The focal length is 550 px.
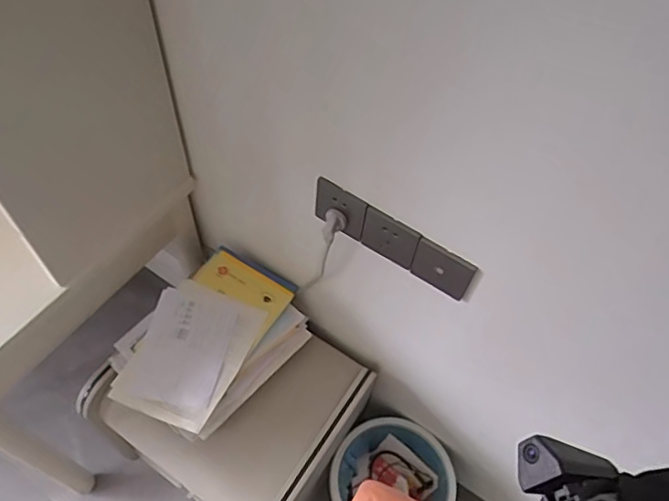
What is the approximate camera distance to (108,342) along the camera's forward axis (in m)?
1.518

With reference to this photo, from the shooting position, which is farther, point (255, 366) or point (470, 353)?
point (255, 366)

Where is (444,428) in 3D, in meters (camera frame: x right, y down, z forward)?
(0.228, 0.367, 1.139)

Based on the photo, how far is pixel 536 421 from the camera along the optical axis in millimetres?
823

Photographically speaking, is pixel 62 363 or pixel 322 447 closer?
pixel 322 447

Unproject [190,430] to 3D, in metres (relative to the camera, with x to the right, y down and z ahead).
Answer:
(-0.233, 0.291, 0.894)

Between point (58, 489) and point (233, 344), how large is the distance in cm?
73.0

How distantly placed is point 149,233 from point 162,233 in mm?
31

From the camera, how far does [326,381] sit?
3.591 ft

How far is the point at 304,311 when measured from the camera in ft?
3.671

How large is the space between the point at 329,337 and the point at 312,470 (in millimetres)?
262

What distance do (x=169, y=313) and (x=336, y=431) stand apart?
41.2 centimetres

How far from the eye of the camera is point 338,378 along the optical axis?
3.611ft

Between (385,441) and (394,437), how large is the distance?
0.031 m

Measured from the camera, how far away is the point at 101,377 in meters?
1.045

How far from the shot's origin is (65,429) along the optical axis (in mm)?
1408

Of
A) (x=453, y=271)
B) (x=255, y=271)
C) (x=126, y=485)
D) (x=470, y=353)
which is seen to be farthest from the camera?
(x=126, y=485)

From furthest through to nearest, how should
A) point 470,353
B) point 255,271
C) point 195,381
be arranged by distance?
point 255,271
point 195,381
point 470,353

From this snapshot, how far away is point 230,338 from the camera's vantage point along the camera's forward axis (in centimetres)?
98.5

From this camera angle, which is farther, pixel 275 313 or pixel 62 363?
pixel 62 363

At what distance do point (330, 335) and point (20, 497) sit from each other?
875 millimetres

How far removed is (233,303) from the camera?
102.2 cm

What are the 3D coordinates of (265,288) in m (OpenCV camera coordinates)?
(-0.132, 0.073, 1.054)
